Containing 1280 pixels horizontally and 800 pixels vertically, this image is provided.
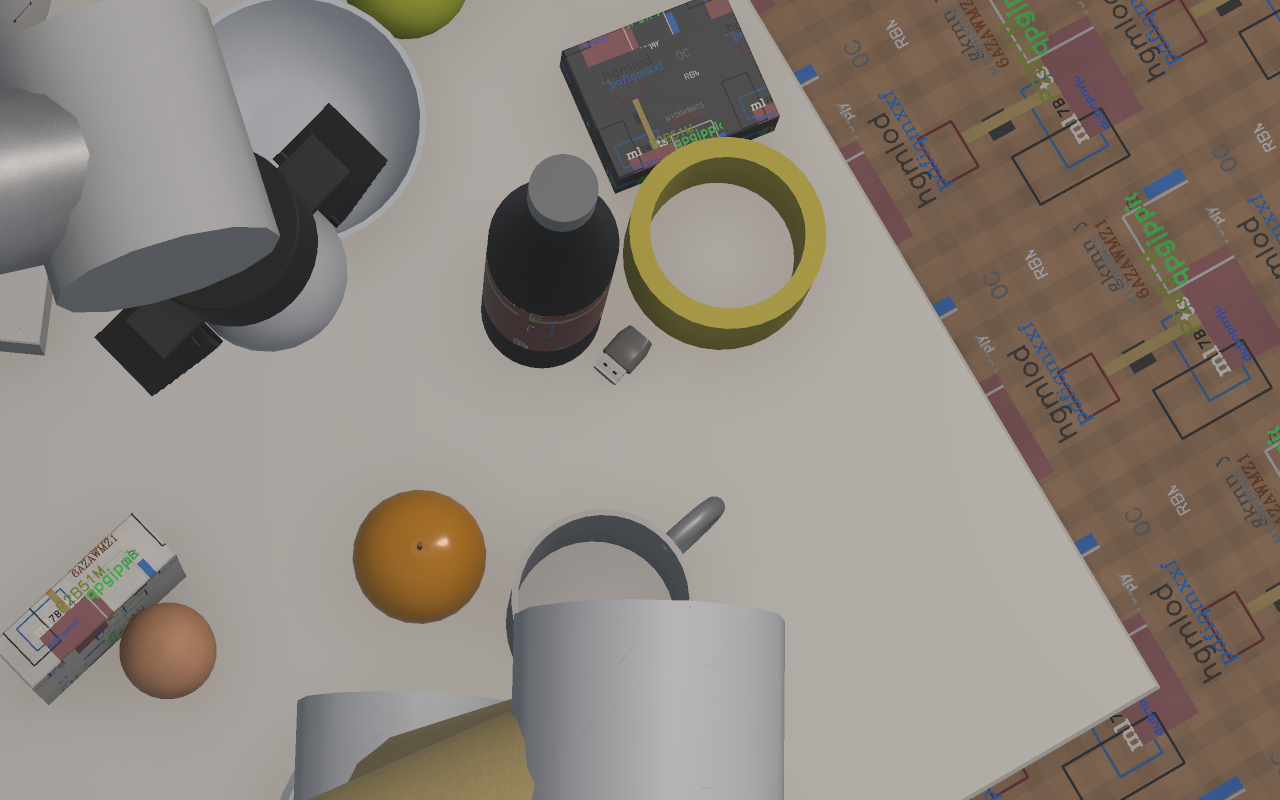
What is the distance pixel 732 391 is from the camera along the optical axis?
1589mm

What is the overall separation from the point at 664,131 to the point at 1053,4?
1037mm

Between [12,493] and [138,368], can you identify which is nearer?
[138,368]

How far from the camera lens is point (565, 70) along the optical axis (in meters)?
1.602

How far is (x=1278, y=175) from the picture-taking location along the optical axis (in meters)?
2.539

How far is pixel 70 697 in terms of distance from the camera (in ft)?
5.040

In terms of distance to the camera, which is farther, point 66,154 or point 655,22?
point 655,22

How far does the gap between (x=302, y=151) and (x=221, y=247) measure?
17.6 centimetres

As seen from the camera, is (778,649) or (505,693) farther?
(505,693)

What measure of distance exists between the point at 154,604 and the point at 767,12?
44.22 inches

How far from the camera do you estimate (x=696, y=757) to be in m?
1.039

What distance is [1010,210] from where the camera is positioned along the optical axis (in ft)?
8.258

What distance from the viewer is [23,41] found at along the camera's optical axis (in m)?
1.105

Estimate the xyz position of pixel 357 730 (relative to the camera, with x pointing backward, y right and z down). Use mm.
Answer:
(-1333, -118, 138)

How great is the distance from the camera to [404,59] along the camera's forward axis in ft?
5.125

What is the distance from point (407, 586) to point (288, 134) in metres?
0.247

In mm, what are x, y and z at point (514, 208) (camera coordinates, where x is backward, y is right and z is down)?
(-1430, -56, -86)
